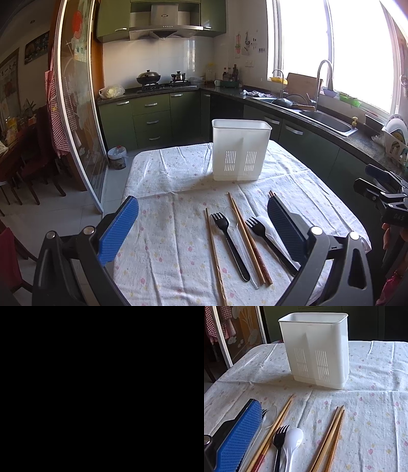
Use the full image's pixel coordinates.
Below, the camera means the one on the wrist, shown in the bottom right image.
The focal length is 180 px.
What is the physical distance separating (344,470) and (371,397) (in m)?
0.169

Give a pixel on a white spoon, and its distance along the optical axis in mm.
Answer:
(288, 465), 278 mm

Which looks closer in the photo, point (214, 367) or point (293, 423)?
point (293, 423)

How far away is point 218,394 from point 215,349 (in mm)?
2135

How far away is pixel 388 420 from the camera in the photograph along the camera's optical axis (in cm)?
30.9

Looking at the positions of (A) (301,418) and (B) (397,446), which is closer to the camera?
(B) (397,446)

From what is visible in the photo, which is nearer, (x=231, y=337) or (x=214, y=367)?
(x=231, y=337)

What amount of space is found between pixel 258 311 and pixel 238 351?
0.612 m

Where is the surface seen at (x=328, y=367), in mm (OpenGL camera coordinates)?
(47, 45, -378)

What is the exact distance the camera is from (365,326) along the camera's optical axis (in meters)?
1.892

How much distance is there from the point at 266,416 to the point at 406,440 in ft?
0.880

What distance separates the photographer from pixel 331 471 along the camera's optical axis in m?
0.258

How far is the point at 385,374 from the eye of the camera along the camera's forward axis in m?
0.417

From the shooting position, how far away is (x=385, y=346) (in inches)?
21.01

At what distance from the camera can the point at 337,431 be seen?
0.313 meters

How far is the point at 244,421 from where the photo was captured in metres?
0.102

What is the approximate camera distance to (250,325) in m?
1.660

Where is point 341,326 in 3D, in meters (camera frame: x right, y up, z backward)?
(0.066, 0.115, -0.322)
